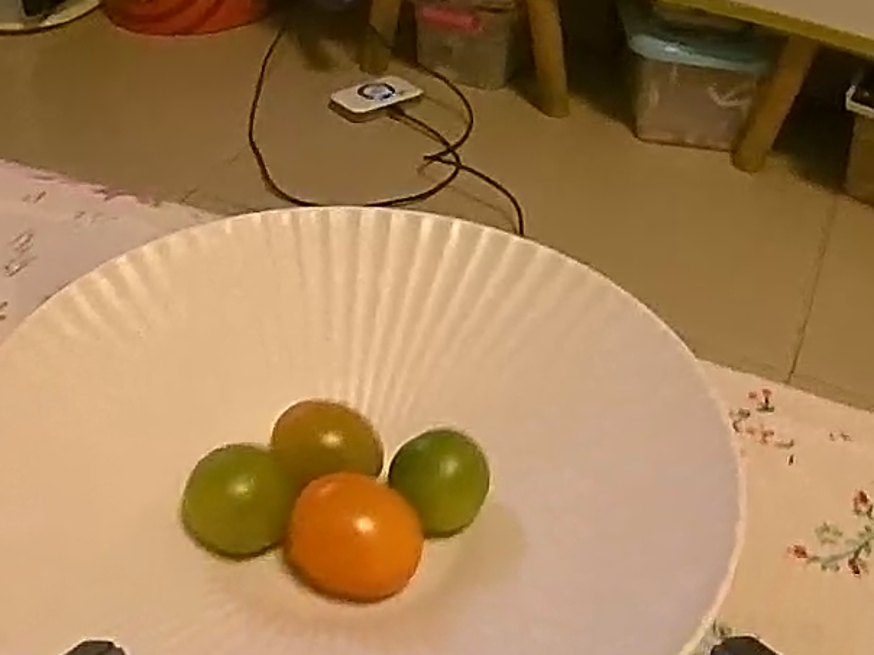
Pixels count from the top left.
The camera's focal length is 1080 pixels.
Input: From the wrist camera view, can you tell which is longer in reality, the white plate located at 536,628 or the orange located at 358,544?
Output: white plate
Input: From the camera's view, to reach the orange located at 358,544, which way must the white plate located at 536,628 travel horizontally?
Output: left
